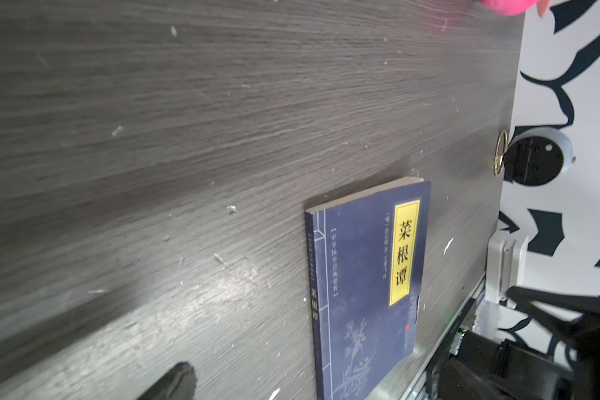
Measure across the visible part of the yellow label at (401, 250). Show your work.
Actual span ≈ 8.9 cm
Endpoints: (395, 302), (407, 202)
Apparent span = √((407 − 395)² + (302 − 202)²) = 101 px
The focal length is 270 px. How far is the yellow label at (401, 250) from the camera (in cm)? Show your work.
Distance from the camera = focal length × actual span ÷ apparent span = 270 × 8.9 ÷ 101 = 23.8 cm
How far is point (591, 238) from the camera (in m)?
0.531
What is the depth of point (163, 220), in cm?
11.2
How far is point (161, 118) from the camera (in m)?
0.106
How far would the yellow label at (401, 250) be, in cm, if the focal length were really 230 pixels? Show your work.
Distance from the camera = focal length × actual span ÷ apparent span = 230 × 8.9 ÷ 101 = 20.3 cm
